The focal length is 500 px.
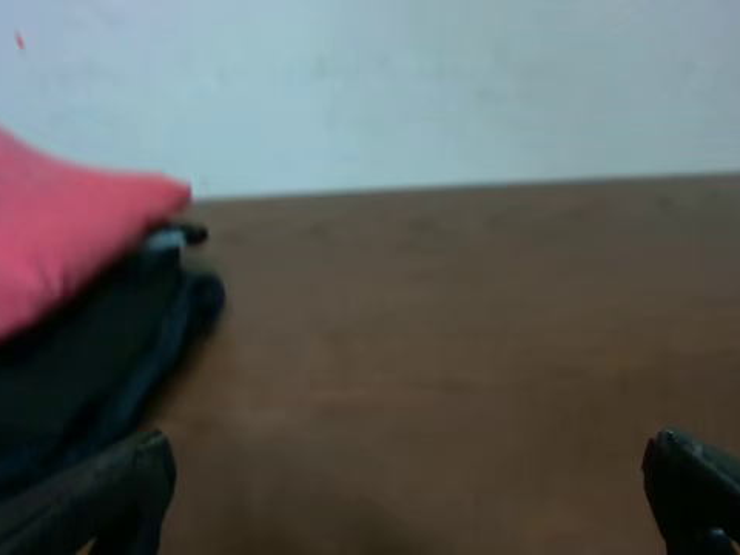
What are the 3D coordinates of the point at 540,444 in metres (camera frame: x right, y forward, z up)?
(0.106, 0.302, -0.104)

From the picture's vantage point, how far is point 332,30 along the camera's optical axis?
0.53 meters

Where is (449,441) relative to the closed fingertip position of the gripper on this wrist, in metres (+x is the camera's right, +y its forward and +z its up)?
(0.042, 0.210, -0.067)

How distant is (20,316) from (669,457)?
0.29 meters

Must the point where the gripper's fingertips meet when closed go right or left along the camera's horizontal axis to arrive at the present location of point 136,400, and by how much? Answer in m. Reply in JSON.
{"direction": "left", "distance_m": 0.134}

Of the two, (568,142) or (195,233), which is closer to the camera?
(195,233)

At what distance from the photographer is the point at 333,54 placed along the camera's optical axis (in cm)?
53.8

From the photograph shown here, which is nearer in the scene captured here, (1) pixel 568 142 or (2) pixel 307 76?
(2) pixel 307 76

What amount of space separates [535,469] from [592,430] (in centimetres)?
5.3

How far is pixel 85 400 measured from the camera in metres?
0.26

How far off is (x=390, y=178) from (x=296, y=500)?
43.2 cm

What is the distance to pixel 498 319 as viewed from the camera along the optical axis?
409 mm

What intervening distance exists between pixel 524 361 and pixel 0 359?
1.033 feet

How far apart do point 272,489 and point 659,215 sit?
547 millimetres

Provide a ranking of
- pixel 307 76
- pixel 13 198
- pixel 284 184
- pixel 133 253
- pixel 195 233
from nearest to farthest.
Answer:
1. pixel 13 198
2. pixel 133 253
3. pixel 195 233
4. pixel 307 76
5. pixel 284 184

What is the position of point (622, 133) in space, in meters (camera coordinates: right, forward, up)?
(0.346, 0.657, 0.198)

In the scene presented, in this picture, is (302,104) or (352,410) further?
(302,104)

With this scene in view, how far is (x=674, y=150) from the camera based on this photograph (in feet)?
2.25

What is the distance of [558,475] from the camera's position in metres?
0.28

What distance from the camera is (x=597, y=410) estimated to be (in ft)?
1.06

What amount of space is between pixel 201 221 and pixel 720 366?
1.661 ft

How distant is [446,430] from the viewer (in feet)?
1.02

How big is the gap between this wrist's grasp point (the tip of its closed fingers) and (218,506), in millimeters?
216

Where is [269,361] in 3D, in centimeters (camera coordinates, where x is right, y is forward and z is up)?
(-7.2, 36.7, -6.0)

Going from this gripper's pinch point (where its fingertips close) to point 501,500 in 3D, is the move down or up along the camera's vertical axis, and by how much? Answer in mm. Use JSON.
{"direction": "down", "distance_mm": 90}

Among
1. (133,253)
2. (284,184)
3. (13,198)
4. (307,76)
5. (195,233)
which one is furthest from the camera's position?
(284,184)

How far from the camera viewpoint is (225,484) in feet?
0.93
